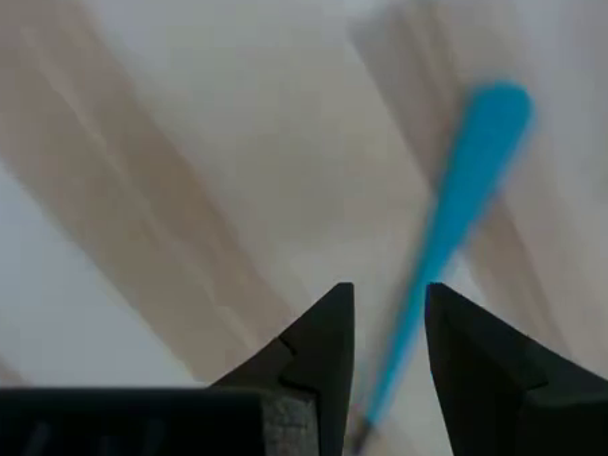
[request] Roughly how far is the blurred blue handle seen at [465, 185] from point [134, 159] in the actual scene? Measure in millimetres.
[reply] 93 mm.
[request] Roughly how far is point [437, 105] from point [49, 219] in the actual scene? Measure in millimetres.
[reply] 109 mm.
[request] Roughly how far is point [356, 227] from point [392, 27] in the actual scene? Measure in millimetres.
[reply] 56 mm.
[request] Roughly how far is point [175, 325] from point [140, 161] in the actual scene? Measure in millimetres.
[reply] 51 mm.
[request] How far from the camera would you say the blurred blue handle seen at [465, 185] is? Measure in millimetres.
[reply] 127 mm.
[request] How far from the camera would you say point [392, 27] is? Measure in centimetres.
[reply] 11.1 cm.
